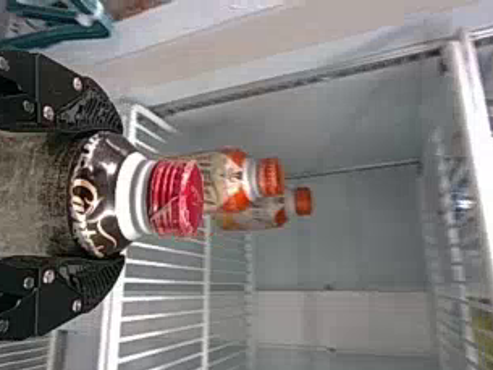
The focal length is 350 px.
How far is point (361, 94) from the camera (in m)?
0.35
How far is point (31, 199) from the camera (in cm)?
14.5
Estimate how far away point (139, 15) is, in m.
0.30
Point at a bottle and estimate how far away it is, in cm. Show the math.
Location: (269, 214)
Edge pixels: (219, 228), (311, 200)
Apparent size = sqrt((311 - 219)^2 + (228 - 200)^2) = 96 px
True size: about 12.8 cm
Depth = focal length * true size / apparent size = 350 * 12.8 / 96 = 46.7 cm
